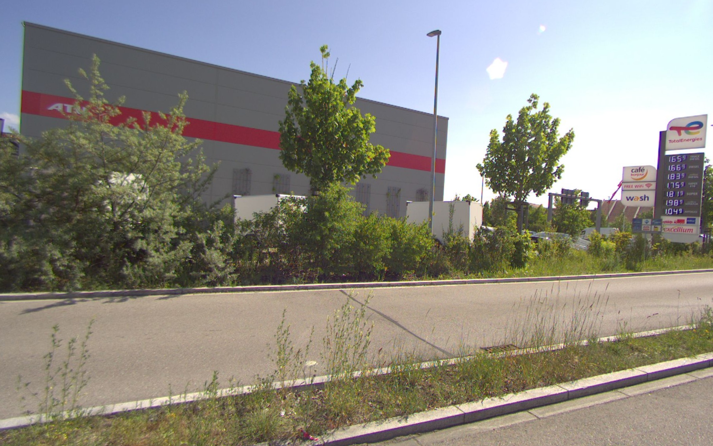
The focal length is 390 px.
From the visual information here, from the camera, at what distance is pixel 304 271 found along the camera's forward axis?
963cm

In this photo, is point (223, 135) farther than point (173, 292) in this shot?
Yes

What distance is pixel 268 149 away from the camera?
23743mm

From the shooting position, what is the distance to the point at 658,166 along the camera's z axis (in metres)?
17.4

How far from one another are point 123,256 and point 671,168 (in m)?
21.3

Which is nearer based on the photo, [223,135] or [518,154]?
[518,154]

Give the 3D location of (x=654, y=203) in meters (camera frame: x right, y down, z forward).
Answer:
(13.68, -0.87, 17.68)

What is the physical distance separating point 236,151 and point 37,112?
9236 millimetres

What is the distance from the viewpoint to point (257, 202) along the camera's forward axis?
1360 centimetres

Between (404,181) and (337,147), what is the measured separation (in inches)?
737

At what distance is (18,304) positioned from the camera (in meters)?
5.58

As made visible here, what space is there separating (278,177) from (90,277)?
1750cm

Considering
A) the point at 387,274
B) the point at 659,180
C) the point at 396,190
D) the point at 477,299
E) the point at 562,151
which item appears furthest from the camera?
the point at 396,190

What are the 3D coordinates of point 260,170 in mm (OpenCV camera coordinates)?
(-5786, -3010, 23558)

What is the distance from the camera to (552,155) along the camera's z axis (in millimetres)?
12341

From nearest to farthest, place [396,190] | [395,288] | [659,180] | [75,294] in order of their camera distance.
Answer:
[75,294], [395,288], [659,180], [396,190]

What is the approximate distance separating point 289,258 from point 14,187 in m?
5.88

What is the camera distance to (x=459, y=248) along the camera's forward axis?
11938 millimetres

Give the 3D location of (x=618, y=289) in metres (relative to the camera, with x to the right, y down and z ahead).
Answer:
(5.92, 1.44, 8.70)

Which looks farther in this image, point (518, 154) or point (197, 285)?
point (518, 154)

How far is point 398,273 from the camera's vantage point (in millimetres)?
9771

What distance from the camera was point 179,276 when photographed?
7.49 m

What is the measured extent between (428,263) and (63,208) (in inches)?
360
